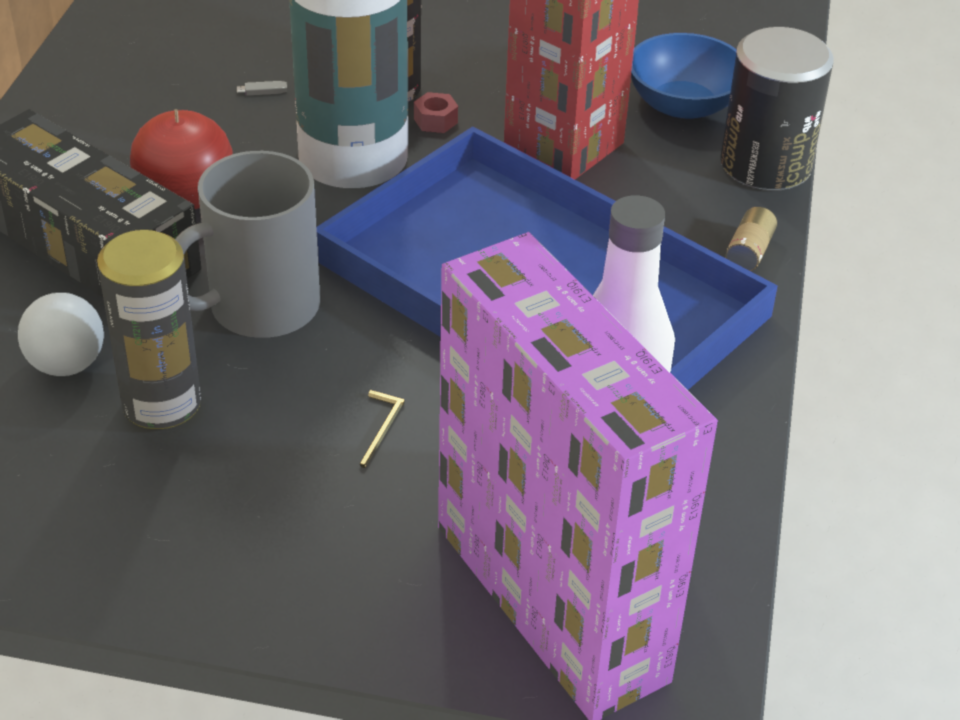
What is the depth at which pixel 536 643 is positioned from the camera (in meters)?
0.98

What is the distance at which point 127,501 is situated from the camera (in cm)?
106.3

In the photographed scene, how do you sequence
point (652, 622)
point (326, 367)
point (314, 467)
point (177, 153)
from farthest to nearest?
point (177, 153)
point (326, 367)
point (314, 467)
point (652, 622)

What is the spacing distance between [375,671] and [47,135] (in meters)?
0.52

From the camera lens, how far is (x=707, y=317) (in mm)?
1205

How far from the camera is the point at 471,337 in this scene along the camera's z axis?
0.91 meters

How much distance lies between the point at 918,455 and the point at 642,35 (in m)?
1.13

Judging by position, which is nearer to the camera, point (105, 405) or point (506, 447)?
point (506, 447)

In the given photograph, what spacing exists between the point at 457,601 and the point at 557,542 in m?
0.13

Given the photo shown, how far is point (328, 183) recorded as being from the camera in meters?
1.31

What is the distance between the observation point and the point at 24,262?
1.24 m

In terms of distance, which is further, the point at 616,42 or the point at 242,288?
the point at 616,42

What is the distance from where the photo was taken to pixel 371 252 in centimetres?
124.9

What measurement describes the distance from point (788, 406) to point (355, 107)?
397mm

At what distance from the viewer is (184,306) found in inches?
41.60

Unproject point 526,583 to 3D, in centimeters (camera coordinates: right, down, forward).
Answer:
(2.7, 12.9, 95.9)

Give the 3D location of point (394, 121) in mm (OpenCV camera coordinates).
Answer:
(-66, -185, 1289)
